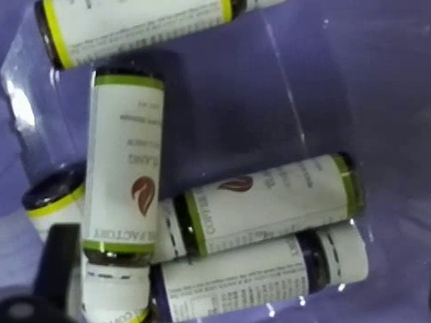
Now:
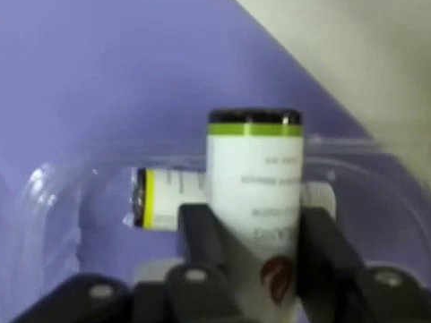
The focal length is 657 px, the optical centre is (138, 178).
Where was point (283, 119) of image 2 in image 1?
moved
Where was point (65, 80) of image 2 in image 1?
out of view
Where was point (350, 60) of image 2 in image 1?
out of view
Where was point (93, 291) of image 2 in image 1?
on the gripper
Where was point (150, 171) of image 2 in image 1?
out of view
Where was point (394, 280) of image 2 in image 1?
on the gripper
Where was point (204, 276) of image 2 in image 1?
on the gripper
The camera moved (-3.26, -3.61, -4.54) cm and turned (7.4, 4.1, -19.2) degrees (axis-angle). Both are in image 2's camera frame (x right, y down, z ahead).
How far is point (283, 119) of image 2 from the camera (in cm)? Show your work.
In image 1: it moved, so can't triangulate
Depth by eye ≈ 15.9 cm
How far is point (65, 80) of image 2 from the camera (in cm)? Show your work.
In image 1: out of view, so can't triangulate
Depth by eye ≈ 26.2 cm
